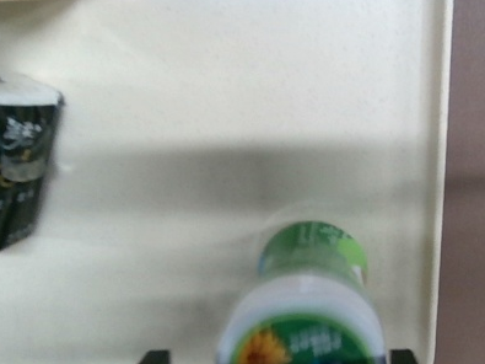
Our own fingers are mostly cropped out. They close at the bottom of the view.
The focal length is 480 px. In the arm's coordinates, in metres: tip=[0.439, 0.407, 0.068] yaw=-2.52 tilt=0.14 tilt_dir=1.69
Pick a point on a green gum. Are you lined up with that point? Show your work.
Green gum: at (303, 359)
Spot straight below the gripper: (283, 362)
Error right in the image: about 0.008 m
Error up in the image: about 0.006 m
Image right, in the arm's axes = (cos(yaw), sin(yaw)) = (cos(-2.52), sin(-2.52)) = (-0.813, -0.582)
Image up, in the arm's axes = (-sin(yaw), cos(yaw)) = (0.582, -0.813)
Move = error right * image right + error up * image up = 0.008 * (-0.813, -0.582) + 0.006 * (0.582, -0.813) = (-0.003, -0.010) m
Goal = tip + move = (0.439, 0.407) + (-0.003, -0.010) = (0.436, 0.397) m
Length of the move = sqrt((-0.003)^2 + (-0.010)^2) = 0.010 m
Lined up (within 0.02 m)? 0.010 < 0.02, so yes
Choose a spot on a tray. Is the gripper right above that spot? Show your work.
Tray: at (222, 64)
Spot straight below the gripper: (283, 362)
Error right in the image: about -0.033 m
Error up in the image: about 0.097 m
Image right, in the arm's axes = (cos(yaw), sin(yaw)) = (cos(-2.52), sin(-2.52)) = (-0.813, -0.582)
Image up, in the arm's axes = (-sin(yaw), cos(yaw)) = (0.582, -0.813)
Move = error right * image right + error up * image up = -0.033 * (-0.813, -0.582) + 0.097 * (0.582, -0.813) = (0.083, -0.060) m
Goal = tip + move = (0.439, 0.407) + (0.083, -0.060) = (0.522, 0.347) m
Length of the move = sqrt(0.083^2 + (-0.060)^2) = 0.102 m
Lined up (within 0.02 m)? 0.102 >= 0.02, so no
